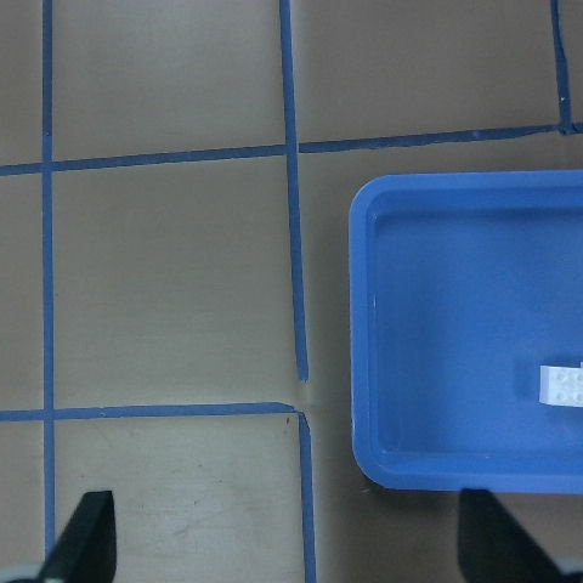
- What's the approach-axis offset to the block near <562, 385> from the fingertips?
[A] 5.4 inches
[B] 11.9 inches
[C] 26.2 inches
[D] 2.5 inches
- B
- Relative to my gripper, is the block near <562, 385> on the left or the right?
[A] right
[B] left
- A
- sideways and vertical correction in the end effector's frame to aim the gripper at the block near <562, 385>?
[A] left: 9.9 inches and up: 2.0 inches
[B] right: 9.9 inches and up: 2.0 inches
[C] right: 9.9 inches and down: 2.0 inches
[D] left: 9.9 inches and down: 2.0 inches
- C
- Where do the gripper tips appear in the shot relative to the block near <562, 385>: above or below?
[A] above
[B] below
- B
